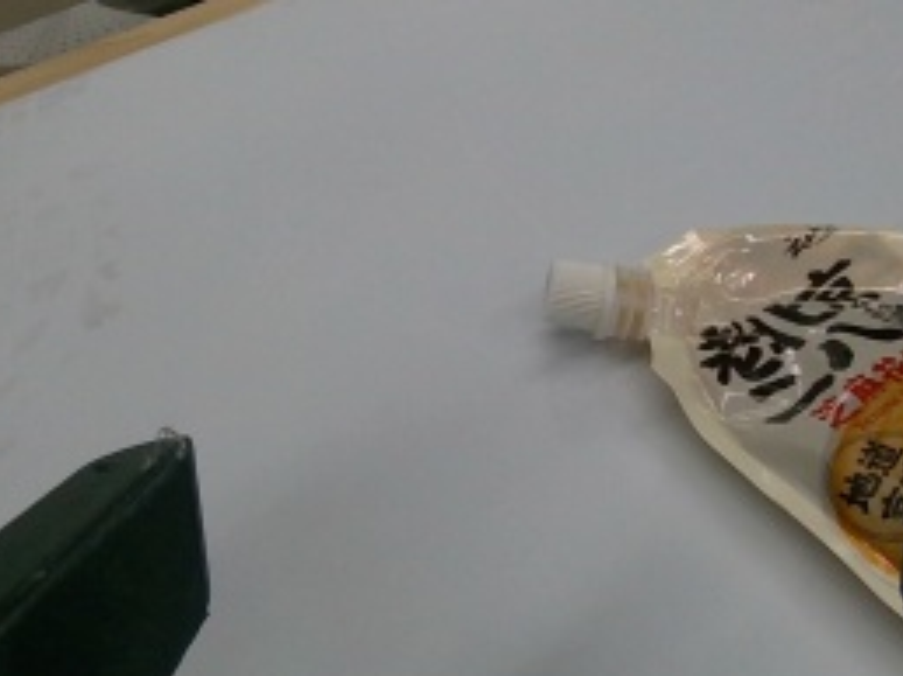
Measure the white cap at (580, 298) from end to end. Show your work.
True size: about 1.8 cm
Edge pixels: (549, 295), (618, 303)
Size in pixels = sqrt((618 - 549)^2 + (303 - 295)^2) = 69 px
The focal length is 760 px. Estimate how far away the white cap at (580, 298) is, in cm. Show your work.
Depth = focal length * true size / size in pixels = 760 * 1.8 / 69 = 19.8 cm
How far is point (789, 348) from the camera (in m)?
0.193
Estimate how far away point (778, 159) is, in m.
0.254
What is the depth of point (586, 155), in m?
0.268
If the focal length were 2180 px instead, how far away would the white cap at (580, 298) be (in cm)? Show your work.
Depth = focal length * true size / size in pixels = 2180 * 1.8 / 69 = 56.9 cm
